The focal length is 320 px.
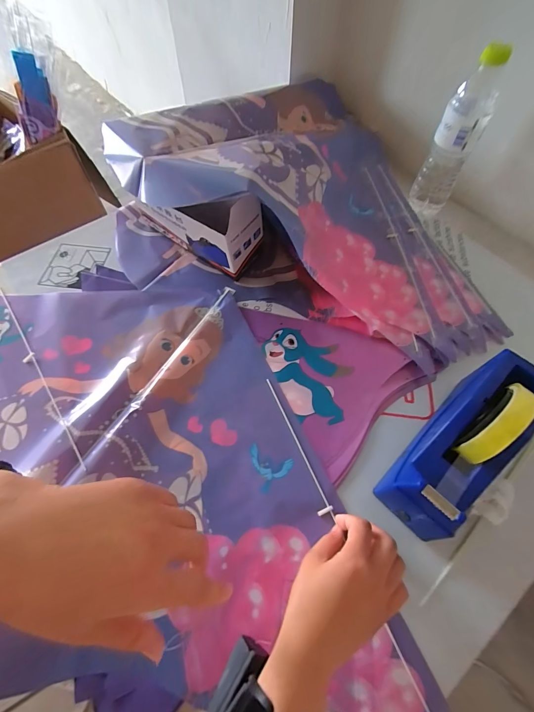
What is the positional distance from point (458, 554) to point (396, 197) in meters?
0.545

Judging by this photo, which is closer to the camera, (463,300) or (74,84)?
(463,300)

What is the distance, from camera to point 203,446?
402mm

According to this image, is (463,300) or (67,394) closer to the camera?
(67,394)

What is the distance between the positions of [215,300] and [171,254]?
12.4 cm

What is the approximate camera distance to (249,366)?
0.451 meters

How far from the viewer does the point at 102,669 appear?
0.981 feet

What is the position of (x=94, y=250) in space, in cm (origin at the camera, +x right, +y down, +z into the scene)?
(-29.9, -18.2, 56.2)

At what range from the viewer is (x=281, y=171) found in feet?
1.467

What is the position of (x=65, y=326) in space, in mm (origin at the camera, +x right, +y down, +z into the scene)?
(-296, -43, 477)

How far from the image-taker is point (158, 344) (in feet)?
1.520

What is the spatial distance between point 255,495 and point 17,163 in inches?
38.56

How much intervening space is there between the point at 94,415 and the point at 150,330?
13.9cm

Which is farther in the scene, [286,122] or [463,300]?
[286,122]

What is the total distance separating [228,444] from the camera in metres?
0.402

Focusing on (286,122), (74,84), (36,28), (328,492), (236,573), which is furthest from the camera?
(74,84)

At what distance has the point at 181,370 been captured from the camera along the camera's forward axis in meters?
0.443

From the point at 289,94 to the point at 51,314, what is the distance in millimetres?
567

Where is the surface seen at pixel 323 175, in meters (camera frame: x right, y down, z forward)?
(0.087, -0.278, 0.500)

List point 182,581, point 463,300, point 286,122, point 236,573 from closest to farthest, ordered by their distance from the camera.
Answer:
point 182,581 < point 236,573 < point 463,300 < point 286,122

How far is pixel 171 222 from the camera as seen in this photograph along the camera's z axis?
0.489 m

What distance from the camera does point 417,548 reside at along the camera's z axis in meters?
0.347

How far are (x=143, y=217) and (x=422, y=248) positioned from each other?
0.479 metres
